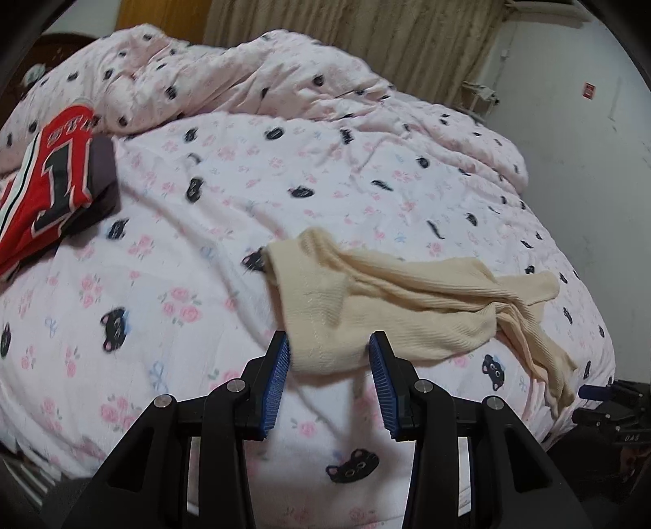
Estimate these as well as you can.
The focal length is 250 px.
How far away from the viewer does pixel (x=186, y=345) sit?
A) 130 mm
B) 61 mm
A) 130 mm
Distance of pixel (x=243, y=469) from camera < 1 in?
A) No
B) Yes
A) No
